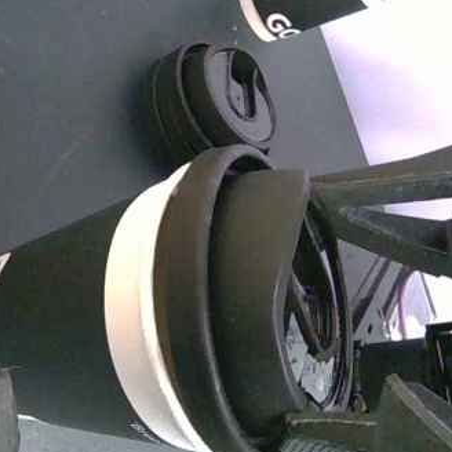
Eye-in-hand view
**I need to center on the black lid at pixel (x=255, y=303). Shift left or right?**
Right, as far as I can tell.

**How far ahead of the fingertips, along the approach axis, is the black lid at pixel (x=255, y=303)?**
It's 25 millimeters.

